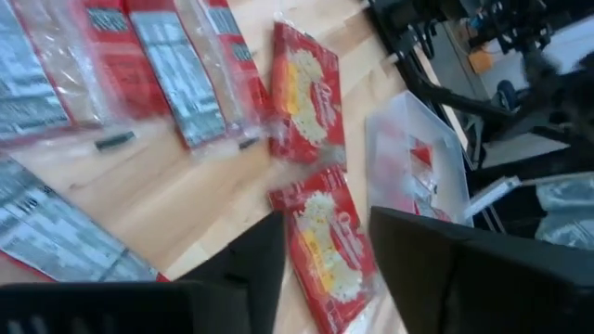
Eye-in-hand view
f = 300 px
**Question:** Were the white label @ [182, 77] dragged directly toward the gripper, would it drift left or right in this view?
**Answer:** Right

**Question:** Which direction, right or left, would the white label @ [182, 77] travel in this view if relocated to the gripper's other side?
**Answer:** Right

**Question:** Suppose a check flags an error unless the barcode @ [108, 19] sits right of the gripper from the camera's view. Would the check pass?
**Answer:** No

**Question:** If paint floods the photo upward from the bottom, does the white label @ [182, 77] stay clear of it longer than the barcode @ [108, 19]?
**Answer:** No

